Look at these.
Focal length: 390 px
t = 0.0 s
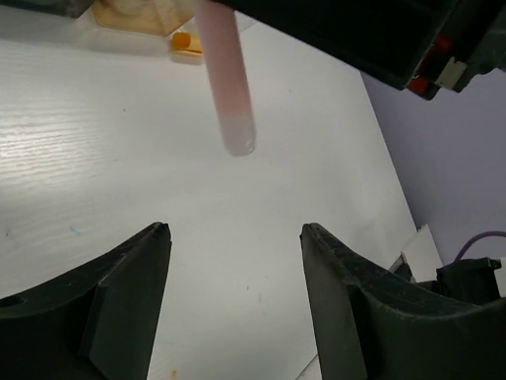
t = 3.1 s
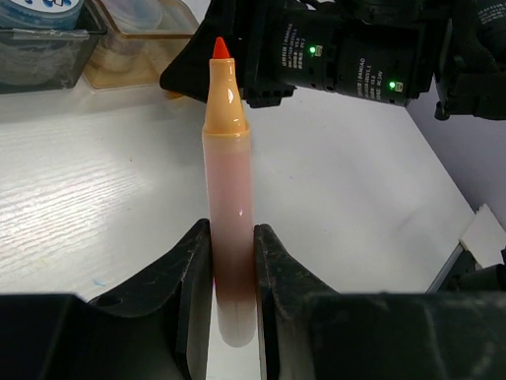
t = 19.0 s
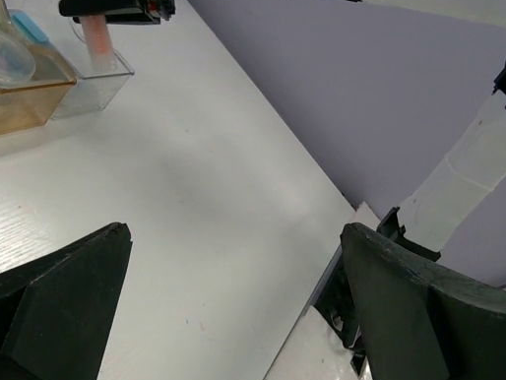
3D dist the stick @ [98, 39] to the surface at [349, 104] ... 54.6 centimetres
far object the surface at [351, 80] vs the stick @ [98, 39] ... the surface at [351, 80]
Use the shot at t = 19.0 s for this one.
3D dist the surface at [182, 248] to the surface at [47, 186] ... 14.4 centimetres
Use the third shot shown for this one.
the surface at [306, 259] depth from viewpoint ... 56.3 centimetres
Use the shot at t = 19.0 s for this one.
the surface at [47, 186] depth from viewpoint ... 33.6 centimetres
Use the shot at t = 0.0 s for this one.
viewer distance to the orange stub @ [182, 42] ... 33.6 centimetres
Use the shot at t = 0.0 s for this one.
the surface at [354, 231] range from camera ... 52.2 centimetres
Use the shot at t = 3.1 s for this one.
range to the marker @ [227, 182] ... 11.5 centimetres
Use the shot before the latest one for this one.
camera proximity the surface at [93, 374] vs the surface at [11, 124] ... the surface at [93, 374]
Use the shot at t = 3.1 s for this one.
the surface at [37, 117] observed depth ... 26.6 centimetres
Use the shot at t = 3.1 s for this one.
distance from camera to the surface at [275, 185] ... 38.9 centimetres
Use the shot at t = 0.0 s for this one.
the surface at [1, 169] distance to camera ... 20.8 centimetres
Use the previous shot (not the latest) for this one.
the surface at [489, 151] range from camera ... 69.2 centimetres
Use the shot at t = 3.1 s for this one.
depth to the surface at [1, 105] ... 25.5 centimetres
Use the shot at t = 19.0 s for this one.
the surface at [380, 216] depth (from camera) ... 83.3 centimetres
